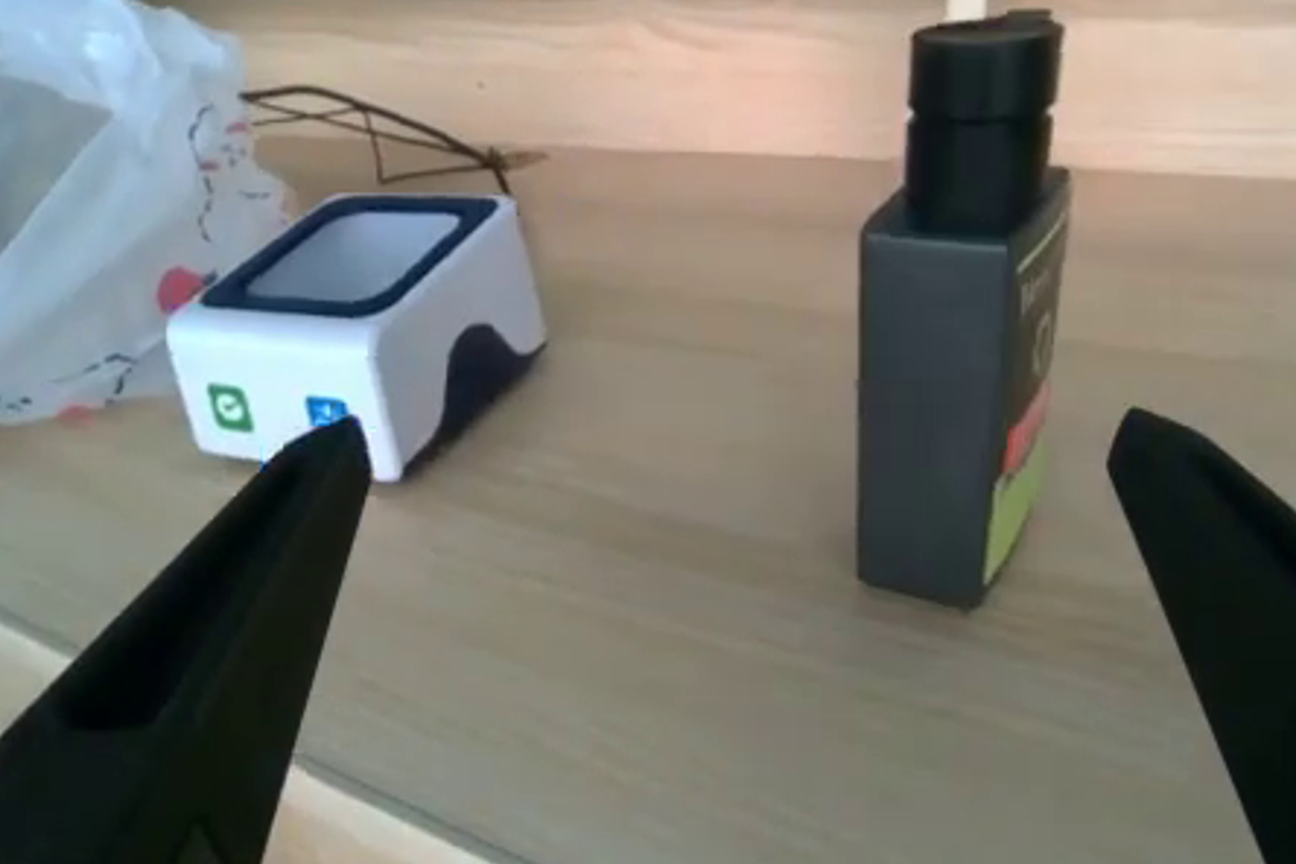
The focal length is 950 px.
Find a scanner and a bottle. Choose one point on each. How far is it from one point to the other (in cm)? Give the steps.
Scanner: pixel (354, 325), depth ~ 29.6 cm
Bottle: pixel (964, 328), depth ~ 20.1 cm
Gap across the image ~ 16.2 cm
Depth gap = 29.6 - 20.1 = 9.5 cm
Straight-line distance = sqrt(gap across the image**2 + depth gap**2) = sqrt(16.2**2 + 9.5**2) = 18.8 cm
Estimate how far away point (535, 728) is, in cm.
22.3
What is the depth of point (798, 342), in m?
0.366
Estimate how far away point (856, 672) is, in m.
0.225
